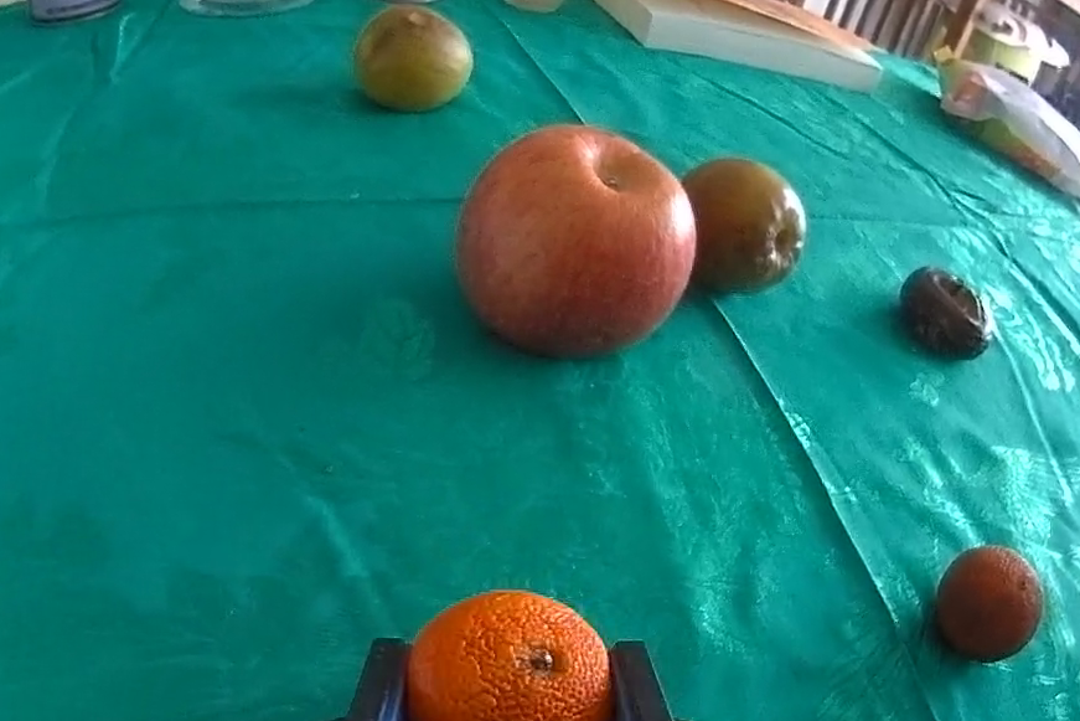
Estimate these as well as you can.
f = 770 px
Input: If a label said the red apple is shorter than the small orange @ 510,673, would the label be inaccurate?
Output: yes
Input: If objects in the photo were listed from top to bottom, which of the book or the red apple would come later?
Output: the red apple
Input: Which would a tape measure from the camera show a bigger reading for, the red apple or the small orange @ 510,673?
Output: the red apple
Input: If the screen darkens row by row starting at the bottom, which of the red apple or the small orange @ 510,673 goes dark first?
Output: the small orange
